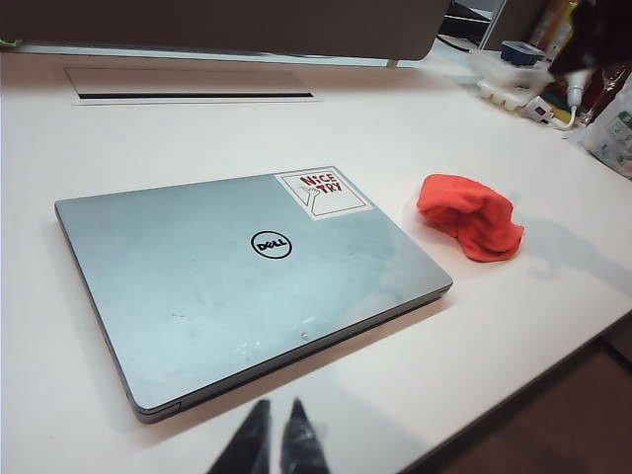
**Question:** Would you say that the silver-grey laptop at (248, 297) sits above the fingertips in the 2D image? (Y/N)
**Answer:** Y.

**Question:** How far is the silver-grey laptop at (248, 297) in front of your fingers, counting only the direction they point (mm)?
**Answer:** 245 mm.

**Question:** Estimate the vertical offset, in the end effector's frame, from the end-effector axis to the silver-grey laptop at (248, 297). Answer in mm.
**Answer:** Down by 151 mm.

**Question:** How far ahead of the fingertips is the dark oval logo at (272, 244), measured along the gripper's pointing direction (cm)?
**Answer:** 31.9 cm.

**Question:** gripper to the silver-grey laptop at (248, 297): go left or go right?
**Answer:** Left.

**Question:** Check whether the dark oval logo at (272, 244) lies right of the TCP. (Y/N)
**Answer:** N.

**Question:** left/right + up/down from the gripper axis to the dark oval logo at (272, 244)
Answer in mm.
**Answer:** Left by 46 mm, down by 140 mm.

